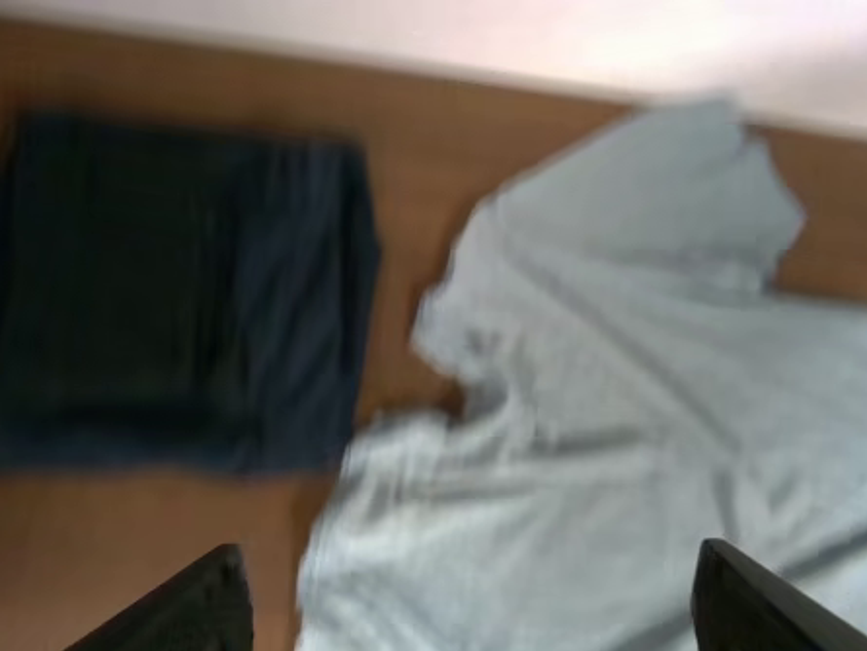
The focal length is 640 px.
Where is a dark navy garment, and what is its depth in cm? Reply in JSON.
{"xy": [145, 269], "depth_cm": 40.7}
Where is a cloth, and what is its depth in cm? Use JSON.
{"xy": [698, 406], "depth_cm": 48.8}
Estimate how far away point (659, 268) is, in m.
0.506
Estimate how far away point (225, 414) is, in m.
0.413
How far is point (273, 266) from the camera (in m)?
0.423
